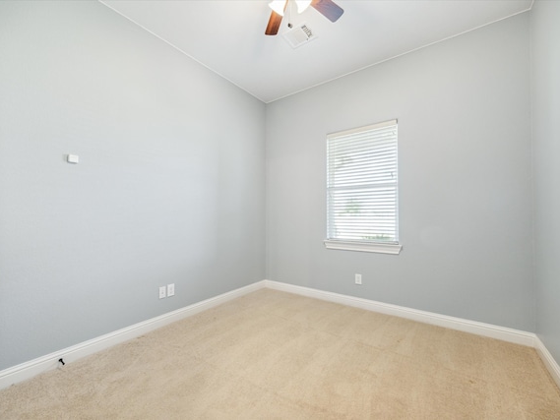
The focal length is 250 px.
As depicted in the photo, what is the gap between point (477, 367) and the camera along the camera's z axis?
6.04ft

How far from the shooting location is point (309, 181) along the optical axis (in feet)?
11.1

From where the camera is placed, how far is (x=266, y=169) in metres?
3.79

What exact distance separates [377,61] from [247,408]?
343 centimetres

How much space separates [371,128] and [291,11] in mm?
1447

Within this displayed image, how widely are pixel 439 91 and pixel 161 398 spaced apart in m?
3.45

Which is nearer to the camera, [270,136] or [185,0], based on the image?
[185,0]

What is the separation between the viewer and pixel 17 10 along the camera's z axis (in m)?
1.59

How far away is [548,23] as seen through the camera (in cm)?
181

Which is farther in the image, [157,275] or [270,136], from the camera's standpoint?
[270,136]

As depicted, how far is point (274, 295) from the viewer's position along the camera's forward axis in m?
3.38

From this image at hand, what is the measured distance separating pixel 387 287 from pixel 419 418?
150 centimetres

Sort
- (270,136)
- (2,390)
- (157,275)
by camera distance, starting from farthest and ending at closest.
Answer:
(270,136) > (157,275) > (2,390)

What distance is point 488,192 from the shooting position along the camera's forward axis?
2303 mm

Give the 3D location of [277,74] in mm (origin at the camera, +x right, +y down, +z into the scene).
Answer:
(-42, -1688, 3078)

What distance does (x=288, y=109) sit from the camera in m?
3.60

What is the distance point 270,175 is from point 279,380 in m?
2.68

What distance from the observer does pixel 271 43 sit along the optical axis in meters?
2.52

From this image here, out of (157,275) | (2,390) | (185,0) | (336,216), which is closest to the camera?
(2,390)

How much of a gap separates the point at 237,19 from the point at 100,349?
3044 millimetres

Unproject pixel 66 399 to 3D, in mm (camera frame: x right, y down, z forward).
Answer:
(-1284, 1140, 1446)

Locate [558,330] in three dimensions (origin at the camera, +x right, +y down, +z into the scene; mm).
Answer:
(1830, 797, 1689)

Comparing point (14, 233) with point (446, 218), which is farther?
point (446, 218)
